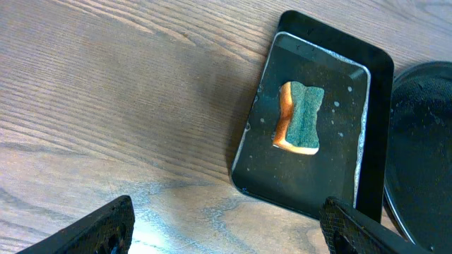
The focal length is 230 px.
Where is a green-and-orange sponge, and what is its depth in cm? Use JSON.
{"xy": [301, 118], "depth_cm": 29.3}
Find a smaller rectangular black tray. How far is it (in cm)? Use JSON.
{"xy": [382, 84], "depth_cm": 33.9}
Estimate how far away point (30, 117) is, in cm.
25.7
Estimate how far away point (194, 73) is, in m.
0.31
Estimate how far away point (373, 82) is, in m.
0.36
